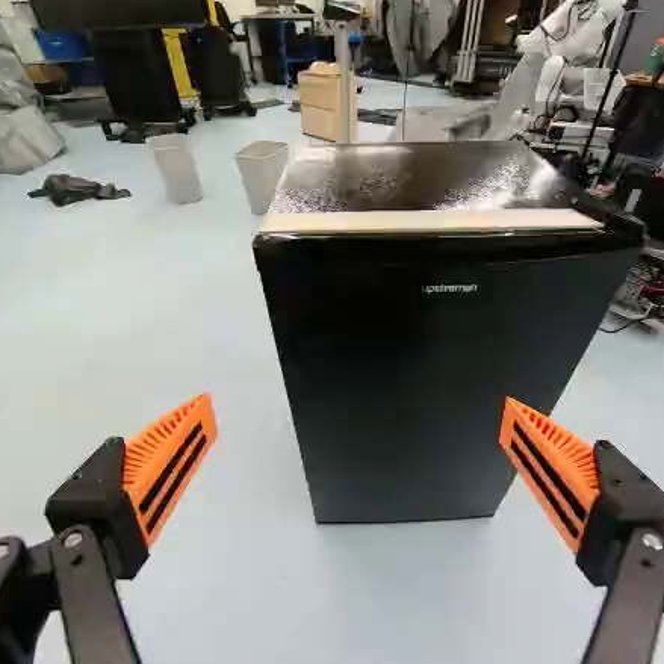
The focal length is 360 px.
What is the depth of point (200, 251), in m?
2.057
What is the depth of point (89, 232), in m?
2.260
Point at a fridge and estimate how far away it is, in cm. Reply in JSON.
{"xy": [424, 312], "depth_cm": 48.3}
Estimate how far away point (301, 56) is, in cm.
620.0
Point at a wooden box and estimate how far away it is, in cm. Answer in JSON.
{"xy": [321, 106], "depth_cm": 344.6}
